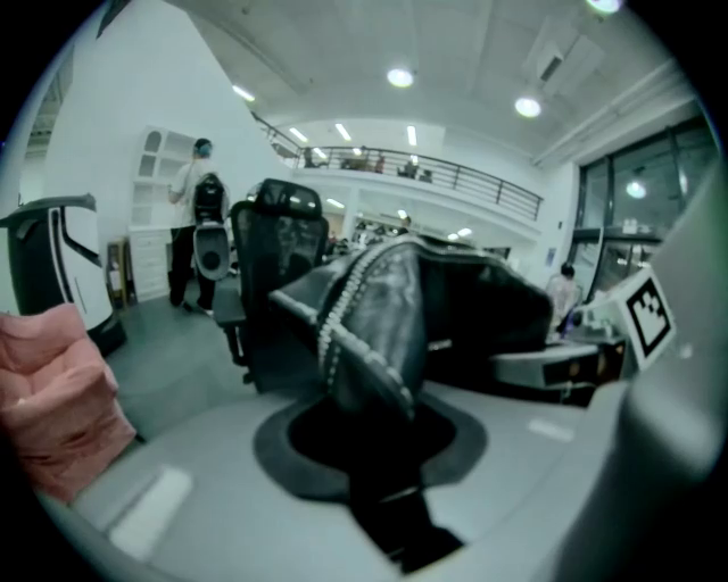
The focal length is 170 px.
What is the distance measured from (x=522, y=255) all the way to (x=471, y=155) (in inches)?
119.56

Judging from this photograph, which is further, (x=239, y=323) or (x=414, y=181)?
(x=414, y=181)

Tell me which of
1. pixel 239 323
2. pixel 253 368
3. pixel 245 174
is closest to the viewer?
pixel 239 323

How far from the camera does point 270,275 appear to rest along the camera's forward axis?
0.760 m

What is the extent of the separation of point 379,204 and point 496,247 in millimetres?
3830

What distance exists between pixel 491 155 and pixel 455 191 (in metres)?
1.671

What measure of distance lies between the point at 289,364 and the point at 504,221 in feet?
16.940

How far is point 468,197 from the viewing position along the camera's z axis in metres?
3.550

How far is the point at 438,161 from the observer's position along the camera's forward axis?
3668 millimetres

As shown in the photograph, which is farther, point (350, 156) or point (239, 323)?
point (350, 156)

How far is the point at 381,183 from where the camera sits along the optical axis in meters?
4.022

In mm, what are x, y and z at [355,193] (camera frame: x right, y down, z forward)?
(-268, -2597, 4230)

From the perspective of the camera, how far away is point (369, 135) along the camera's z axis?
12.672 feet

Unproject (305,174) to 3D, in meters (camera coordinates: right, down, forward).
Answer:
(-1.765, -3.419, 4.326)

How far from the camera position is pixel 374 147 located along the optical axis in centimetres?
407.4

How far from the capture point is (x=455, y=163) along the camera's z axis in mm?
3609

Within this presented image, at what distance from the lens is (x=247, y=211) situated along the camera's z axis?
63.9cm

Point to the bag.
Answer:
(387, 306)
